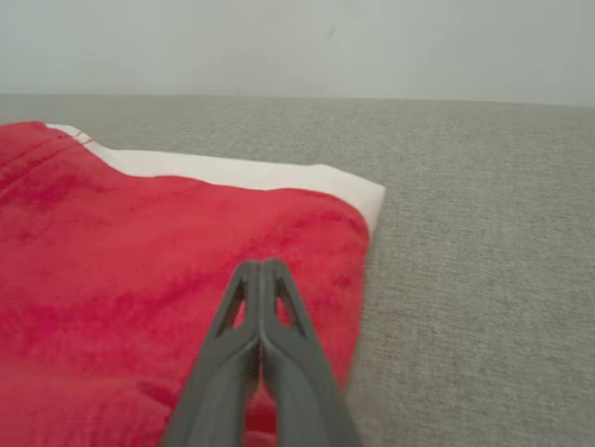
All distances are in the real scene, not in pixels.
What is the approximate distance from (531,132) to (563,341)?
6.18 inches

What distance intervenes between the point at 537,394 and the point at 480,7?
38.1 cm

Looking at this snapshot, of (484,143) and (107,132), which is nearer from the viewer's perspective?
(484,143)

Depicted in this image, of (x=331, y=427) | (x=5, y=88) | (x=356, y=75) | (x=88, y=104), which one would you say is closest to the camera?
(x=331, y=427)

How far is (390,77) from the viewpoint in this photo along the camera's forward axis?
0.466 metres

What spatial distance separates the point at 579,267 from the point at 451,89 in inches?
12.77

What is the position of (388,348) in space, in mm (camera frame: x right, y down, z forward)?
(32, 45, 151)

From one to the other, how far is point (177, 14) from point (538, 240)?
1.459 feet

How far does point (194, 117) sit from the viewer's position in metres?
0.333

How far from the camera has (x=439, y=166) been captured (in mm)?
239

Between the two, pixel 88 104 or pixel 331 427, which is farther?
pixel 88 104

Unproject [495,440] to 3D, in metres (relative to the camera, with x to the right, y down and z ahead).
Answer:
(0.060, 0.065, 0.125)

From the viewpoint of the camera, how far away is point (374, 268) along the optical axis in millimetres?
182

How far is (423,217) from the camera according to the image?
205 millimetres

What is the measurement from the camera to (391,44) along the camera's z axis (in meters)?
0.446

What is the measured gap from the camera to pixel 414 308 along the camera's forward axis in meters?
0.164

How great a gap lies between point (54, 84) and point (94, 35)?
108 mm

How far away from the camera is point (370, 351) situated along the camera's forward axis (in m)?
0.151

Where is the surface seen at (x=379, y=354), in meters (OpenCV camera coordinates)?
(0.029, 0.047, 0.151)

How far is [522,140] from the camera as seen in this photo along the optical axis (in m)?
0.259

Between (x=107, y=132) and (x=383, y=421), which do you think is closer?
(x=383, y=421)

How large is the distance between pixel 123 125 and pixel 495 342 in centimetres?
30.1

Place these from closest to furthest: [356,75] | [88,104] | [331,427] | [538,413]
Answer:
[331,427]
[538,413]
[88,104]
[356,75]
